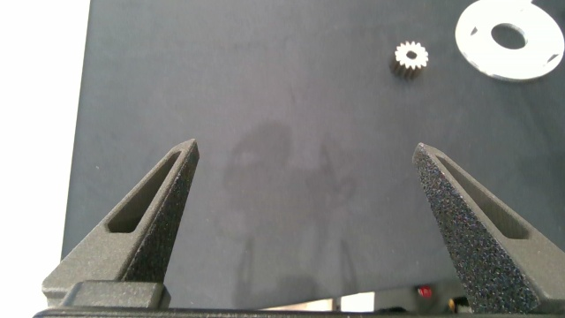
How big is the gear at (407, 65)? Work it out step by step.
Physical size ~ 4.5 cm
Endpoints: (404, 77), (415, 43)
Apparent size = sqrt((415 - 404)**2 + (77 - 43)**2) = 36 px
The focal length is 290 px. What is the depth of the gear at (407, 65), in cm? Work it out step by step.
Distance from the camera = focal length * physical size / apparent size = 290 * 4.5 / 36 = 36.2 cm
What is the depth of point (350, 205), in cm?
33.8
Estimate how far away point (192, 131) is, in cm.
37.4
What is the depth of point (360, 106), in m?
0.381
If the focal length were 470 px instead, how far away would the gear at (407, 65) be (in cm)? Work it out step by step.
Distance from the camera = focal length * physical size / apparent size = 470 * 4.5 / 36 = 58.8 cm
